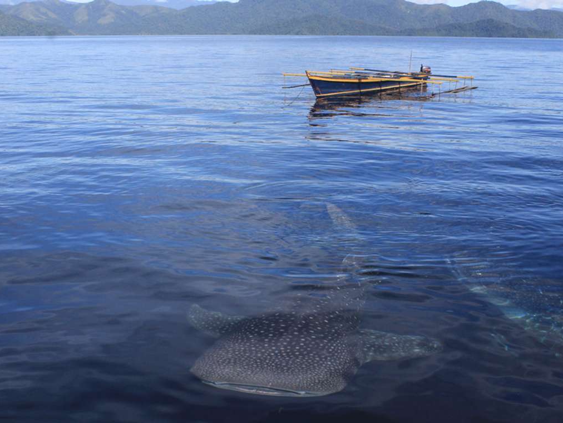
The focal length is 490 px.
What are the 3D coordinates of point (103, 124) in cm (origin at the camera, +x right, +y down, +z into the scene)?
(-923, -451, 2558)

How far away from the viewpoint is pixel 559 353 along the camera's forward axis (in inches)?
267

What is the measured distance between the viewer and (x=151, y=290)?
874 centimetres

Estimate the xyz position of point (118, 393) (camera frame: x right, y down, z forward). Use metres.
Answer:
(-2.01, 2.25, 6.07)

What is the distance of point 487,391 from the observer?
19.8 ft

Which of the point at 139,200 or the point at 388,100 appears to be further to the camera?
the point at 388,100

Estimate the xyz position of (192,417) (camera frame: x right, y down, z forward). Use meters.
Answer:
(-1.02, 2.36, 5.62)

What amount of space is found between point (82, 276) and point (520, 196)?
1154 cm

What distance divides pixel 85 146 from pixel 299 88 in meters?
29.8

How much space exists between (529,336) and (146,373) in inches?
218

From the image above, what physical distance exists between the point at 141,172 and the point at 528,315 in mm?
12631

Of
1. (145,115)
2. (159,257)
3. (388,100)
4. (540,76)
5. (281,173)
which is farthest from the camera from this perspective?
(540,76)

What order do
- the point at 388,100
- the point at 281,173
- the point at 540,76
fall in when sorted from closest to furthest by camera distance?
the point at 281,173, the point at 388,100, the point at 540,76

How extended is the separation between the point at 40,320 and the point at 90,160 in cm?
1137

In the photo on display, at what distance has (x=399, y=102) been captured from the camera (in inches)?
1493

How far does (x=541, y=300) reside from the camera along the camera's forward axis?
817 centimetres

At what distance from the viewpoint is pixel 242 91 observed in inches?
1680

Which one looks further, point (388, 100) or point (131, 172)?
point (388, 100)

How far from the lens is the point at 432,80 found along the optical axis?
40.1 metres

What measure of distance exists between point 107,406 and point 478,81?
55.4 metres

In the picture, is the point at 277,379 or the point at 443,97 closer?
the point at 277,379

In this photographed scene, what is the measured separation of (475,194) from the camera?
549 inches

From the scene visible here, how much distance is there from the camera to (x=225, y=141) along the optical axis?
21.8 metres
